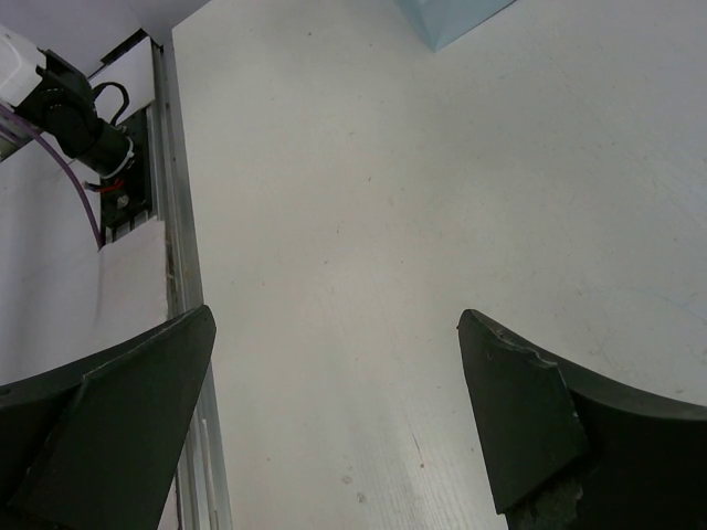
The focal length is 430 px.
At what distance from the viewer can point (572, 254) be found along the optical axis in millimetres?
301

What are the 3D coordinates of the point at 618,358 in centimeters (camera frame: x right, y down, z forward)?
(16.2, 5.3, 26.3)

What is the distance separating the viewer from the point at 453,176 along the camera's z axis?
369 millimetres

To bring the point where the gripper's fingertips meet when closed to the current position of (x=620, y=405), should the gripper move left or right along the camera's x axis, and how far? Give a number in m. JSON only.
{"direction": "right", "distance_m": 0.049}

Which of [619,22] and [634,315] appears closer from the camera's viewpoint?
[634,315]

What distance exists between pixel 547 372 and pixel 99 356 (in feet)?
0.325

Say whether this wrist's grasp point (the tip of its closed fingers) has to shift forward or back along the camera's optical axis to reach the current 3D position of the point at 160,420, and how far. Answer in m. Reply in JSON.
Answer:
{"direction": "back", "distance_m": 0.040}

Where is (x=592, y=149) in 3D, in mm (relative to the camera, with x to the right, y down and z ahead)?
(182, -93, 326)

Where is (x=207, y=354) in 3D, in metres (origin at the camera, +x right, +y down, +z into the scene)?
(-0.049, 0.028, 0.143)

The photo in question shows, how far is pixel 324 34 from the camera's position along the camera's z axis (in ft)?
1.755

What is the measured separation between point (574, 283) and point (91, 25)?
0.854 m

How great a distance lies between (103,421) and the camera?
0.277ft

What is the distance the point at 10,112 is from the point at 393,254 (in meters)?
0.450

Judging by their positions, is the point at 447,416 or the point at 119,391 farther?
the point at 447,416

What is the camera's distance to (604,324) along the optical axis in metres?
0.274

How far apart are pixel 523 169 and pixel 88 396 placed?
0.339m

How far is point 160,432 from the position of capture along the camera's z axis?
10.9cm

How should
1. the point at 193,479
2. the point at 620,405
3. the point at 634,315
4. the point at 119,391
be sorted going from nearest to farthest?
the point at 620,405 → the point at 119,391 → the point at 634,315 → the point at 193,479

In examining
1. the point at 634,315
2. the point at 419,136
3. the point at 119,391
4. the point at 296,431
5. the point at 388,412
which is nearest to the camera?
the point at 119,391

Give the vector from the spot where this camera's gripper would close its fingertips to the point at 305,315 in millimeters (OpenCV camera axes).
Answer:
(-35, 21, 223)

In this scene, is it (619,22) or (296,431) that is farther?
(619,22)

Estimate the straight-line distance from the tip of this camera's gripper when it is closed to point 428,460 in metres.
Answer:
0.182

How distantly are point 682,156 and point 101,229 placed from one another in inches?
24.64

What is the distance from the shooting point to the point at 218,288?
430 mm

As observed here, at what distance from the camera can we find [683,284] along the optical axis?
0.265m

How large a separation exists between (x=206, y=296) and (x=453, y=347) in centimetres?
25.3

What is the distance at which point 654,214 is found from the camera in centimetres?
28.9
